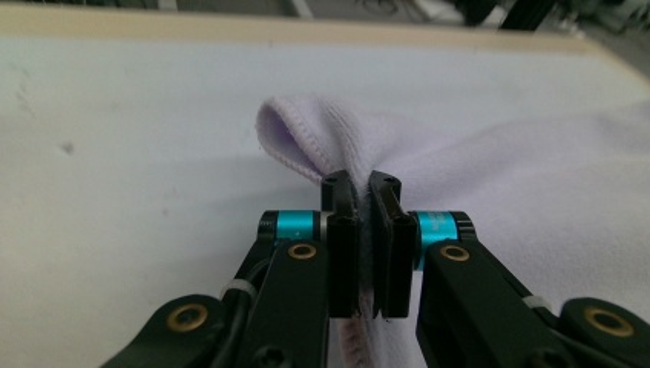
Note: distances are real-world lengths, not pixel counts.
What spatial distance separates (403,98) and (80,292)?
0.710 ft

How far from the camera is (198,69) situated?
211 millimetres

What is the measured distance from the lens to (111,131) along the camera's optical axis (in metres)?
0.167

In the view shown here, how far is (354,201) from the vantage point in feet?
0.325

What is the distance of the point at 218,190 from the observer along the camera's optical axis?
0.524ft

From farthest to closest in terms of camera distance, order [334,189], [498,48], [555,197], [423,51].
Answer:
[498,48] → [423,51] → [555,197] → [334,189]

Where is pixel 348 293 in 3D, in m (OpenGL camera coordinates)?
(0.006, -0.027, -0.083)

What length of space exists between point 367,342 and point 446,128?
0.179 m

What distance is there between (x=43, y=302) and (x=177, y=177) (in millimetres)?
68

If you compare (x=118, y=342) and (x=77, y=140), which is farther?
(x=77, y=140)

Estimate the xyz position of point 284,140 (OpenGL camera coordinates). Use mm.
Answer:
(-18, 19, -147)

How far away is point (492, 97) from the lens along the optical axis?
27.5 cm

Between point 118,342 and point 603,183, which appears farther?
point 603,183

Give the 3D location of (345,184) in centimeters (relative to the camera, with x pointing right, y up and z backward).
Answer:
(0.6, 0.0, -10.4)

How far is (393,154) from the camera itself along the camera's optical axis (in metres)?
0.170

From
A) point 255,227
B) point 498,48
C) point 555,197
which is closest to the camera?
point 255,227

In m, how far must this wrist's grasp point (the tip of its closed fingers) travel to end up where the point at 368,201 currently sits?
0.006

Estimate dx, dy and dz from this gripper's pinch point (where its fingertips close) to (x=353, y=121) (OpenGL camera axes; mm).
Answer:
(3, 36, -38)

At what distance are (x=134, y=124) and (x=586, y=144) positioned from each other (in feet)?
0.998

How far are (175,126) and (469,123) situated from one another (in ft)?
0.651

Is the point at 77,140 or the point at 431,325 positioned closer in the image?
the point at 431,325

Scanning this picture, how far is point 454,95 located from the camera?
0.262 m

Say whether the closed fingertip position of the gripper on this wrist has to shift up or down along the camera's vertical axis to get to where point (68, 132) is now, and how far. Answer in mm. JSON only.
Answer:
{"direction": "up", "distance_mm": 32}

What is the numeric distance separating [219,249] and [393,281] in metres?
0.086

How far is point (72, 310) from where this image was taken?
4.56 inches

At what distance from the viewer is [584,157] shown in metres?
0.239

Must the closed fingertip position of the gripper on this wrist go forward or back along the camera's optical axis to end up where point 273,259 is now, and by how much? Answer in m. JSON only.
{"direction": "back", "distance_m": 0.044}
